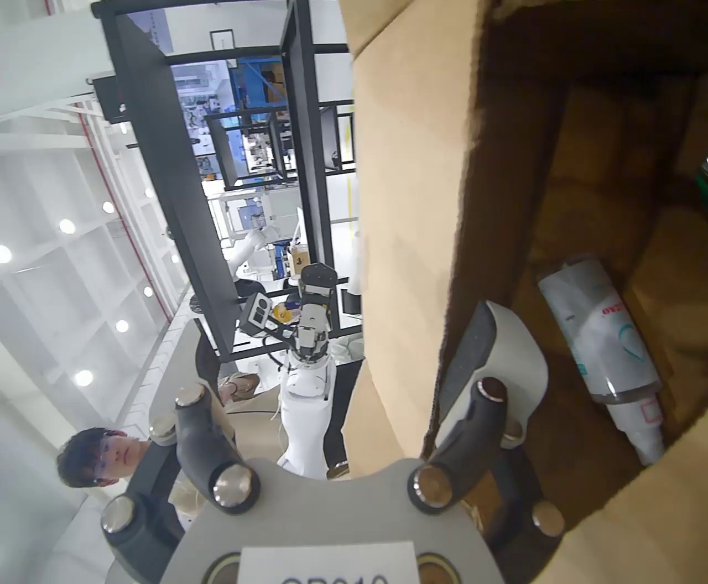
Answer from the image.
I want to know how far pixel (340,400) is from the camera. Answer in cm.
85
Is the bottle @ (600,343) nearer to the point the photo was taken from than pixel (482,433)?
No
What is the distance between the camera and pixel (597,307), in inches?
6
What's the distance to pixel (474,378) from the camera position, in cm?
7
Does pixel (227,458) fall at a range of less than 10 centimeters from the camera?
Yes
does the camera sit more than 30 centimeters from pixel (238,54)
Yes
